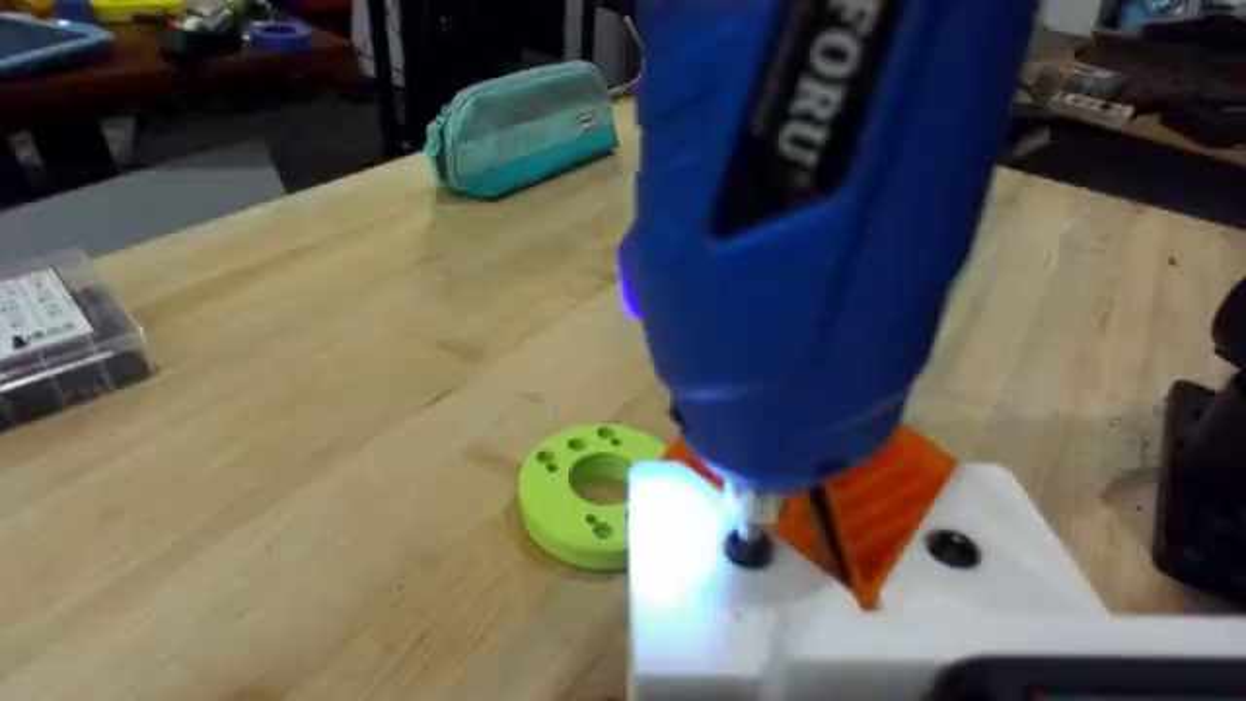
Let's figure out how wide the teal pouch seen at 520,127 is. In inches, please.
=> 3.7
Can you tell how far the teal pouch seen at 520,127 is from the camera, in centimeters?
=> 64.0
